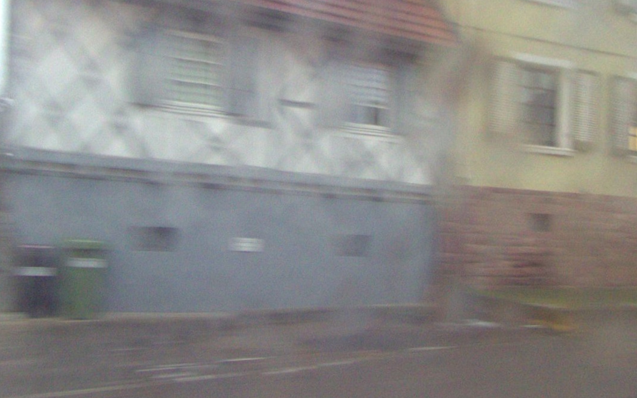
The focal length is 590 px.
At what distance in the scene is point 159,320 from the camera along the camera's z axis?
310 inches

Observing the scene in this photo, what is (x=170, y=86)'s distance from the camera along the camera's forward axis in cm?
892

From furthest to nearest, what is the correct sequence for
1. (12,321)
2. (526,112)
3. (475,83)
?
(526,112)
(475,83)
(12,321)

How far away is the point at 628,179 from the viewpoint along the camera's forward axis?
42.3ft

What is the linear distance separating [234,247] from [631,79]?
30.3 ft

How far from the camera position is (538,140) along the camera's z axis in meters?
11.8

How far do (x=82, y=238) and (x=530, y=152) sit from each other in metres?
8.40

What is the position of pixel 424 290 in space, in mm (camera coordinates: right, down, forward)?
(1875, 1575, 10749)

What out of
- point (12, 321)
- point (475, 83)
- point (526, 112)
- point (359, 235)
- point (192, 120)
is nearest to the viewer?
point (12, 321)

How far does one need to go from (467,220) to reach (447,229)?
0.46 metres

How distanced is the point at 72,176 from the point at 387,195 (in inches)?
210

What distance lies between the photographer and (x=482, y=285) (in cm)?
1103

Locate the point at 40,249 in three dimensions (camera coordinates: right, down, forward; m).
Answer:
(-3.70, 0.64, 7.50)

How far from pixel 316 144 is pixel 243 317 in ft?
9.74

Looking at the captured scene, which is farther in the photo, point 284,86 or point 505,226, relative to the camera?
point 505,226

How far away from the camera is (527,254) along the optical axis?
38.1 feet

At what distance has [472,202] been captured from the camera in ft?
36.4

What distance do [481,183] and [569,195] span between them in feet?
7.08

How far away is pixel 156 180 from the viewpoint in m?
8.67

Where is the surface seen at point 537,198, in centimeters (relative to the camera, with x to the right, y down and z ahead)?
(415, 1, 1177)

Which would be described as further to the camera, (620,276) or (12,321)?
(620,276)

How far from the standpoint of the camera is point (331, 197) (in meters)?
10.0
